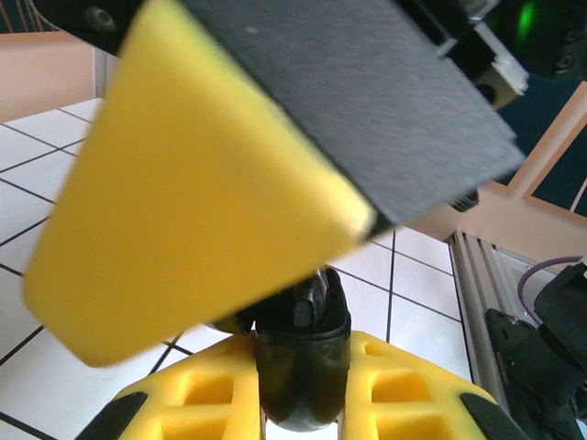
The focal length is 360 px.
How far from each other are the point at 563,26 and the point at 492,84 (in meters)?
0.09

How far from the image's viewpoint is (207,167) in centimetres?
3.7

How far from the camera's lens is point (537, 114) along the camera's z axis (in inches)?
22.12

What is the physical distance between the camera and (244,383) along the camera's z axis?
6.6 cm

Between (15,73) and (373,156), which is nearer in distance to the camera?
(373,156)

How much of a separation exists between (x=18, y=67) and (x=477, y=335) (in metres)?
0.74

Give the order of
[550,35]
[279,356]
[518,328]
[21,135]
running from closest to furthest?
1. [279,356]
2. [550,35]
3. [518,328]
4. [21,135]

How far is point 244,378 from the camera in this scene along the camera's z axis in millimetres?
67

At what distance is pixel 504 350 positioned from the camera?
435 mm

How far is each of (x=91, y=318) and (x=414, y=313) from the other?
46.4cm

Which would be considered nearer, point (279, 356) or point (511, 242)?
point (279, 356)

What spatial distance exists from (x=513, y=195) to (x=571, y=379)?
0.35 metres

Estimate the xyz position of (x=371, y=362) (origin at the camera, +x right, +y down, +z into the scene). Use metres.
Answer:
(0.016, 0.029, 0.074)

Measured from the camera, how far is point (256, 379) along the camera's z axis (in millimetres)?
67

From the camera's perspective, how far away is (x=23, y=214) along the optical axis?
0.39 metres

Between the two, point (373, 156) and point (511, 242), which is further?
point (511, 242)

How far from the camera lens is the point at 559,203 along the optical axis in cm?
61.6

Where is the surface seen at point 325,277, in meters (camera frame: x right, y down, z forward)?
(0.007, 0.012, 0.081)

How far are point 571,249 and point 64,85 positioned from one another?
944 mm

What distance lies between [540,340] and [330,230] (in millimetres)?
459

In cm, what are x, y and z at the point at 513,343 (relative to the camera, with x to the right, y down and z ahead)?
(27.7, 15.2, 44.9)

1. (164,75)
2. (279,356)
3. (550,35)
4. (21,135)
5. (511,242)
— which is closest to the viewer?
(164,75)

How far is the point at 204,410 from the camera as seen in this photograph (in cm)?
5.9
